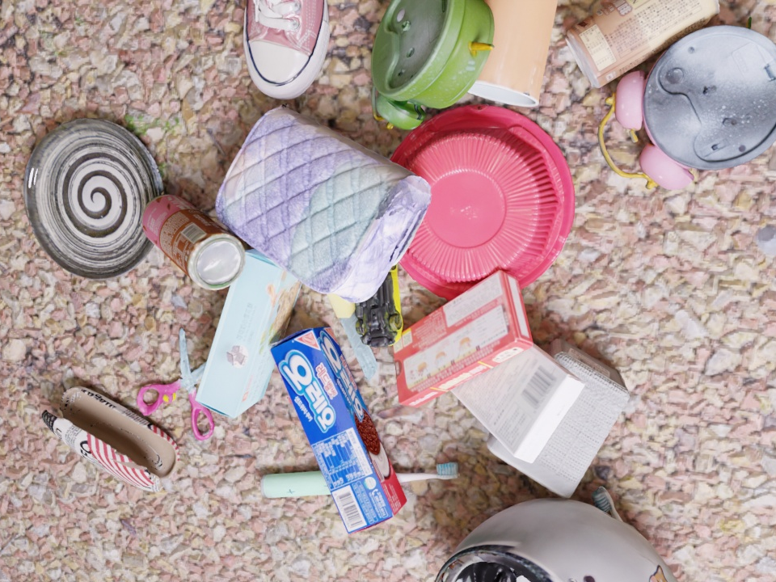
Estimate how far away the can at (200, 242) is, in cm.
74.4
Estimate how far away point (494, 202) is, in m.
0.670
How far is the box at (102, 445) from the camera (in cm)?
86.2
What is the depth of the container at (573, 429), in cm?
70.3
